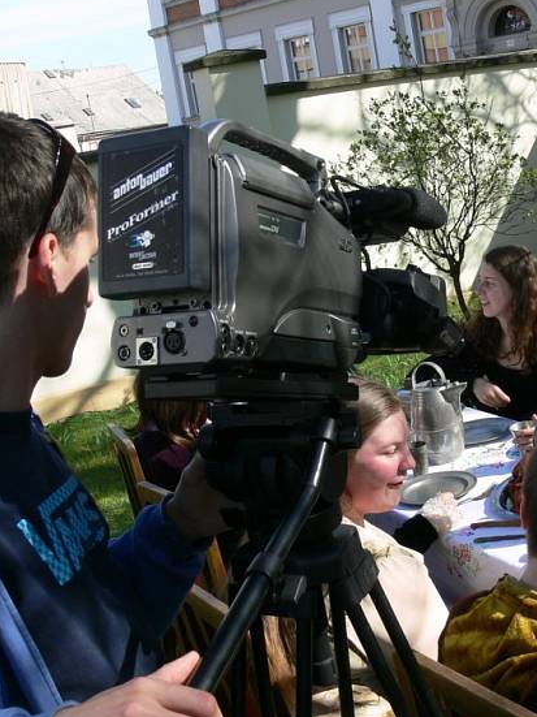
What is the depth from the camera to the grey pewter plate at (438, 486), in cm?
311.3
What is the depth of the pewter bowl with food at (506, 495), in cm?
287.7
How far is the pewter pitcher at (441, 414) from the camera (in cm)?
337.1
